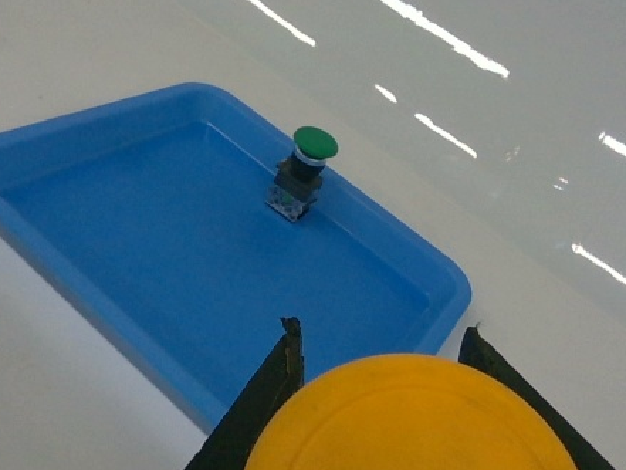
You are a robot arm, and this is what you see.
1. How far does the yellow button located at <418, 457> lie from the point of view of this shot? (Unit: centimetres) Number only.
6.2
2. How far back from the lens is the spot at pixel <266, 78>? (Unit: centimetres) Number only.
67.3
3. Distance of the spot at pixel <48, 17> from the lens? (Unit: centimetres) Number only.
59.1
